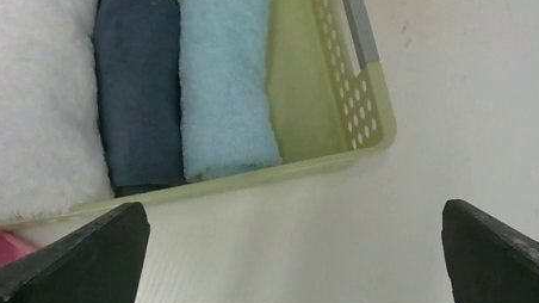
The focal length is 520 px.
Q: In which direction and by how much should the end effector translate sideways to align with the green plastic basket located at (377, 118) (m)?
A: right by 0.056 meters
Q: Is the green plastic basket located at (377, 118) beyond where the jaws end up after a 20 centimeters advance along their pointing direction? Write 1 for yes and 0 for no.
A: 0
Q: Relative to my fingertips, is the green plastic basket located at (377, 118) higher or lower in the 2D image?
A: higher
